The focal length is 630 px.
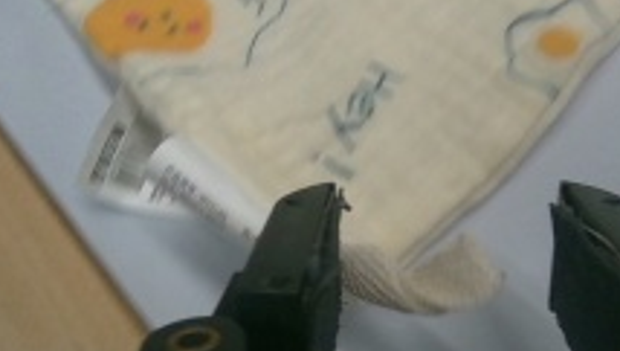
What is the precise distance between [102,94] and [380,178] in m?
0.086

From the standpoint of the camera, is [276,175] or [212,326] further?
[276,175]

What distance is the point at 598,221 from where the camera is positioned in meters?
0.083

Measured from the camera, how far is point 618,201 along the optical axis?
0.287ft

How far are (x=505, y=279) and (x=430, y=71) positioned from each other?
0.060m

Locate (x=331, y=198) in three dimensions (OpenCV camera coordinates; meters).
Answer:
(0.004, 0.004, 0.098)

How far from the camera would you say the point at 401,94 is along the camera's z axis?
16.7 cm

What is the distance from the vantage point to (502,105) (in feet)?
0.517

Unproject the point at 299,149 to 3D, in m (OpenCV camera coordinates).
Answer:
(-0.002, -0.007, 0.165)

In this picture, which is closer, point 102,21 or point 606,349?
point 606,349

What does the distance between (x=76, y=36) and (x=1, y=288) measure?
7.6cm

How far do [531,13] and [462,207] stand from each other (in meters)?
0.060

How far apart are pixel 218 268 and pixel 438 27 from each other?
0.286 feet

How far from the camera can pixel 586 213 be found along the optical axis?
0.282 feet

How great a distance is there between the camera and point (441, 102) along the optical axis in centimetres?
16.2

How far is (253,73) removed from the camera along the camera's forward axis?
7.07 inches

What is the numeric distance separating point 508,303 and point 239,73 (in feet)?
0.314

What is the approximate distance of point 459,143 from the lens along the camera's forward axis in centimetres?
15.6

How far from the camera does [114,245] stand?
16.8 centimetres

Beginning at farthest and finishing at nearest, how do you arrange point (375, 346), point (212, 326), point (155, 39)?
point (155, 39)
point (375, 346)
point (212, 326)

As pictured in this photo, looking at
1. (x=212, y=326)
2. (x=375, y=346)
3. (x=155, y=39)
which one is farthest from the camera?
(x=155, y=39)

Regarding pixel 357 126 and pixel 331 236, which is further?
pixel 357 126

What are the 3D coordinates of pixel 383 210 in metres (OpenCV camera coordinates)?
(0.018, 0.008, 0.150)
